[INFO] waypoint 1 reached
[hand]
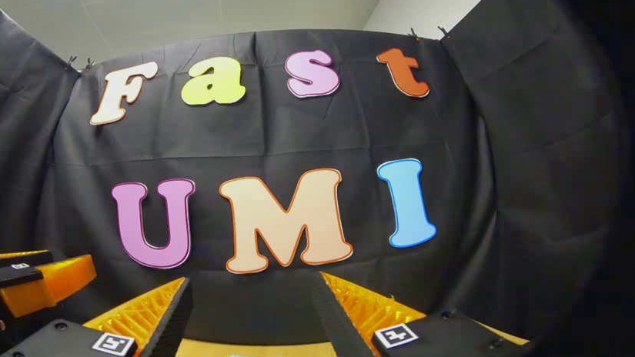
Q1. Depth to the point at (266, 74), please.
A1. That's 84.1 cm.

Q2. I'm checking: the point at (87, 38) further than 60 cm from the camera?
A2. Yes

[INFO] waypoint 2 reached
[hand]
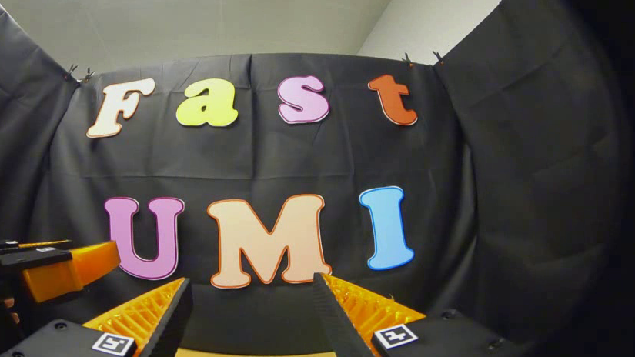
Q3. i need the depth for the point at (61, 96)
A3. The camera is 51.8 cm from the point at (61, 96).

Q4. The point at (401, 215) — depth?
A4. I'd estimate 82.6 cm.

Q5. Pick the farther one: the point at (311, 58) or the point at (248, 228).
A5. The farther one is the point at (311, 58).

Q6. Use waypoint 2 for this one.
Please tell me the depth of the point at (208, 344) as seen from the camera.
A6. I'd estimate 55.3 cm.

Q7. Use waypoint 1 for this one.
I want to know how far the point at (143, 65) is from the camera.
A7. Depth: 66.8 cm.

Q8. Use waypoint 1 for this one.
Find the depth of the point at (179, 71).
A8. Maybe 72.5 cm.

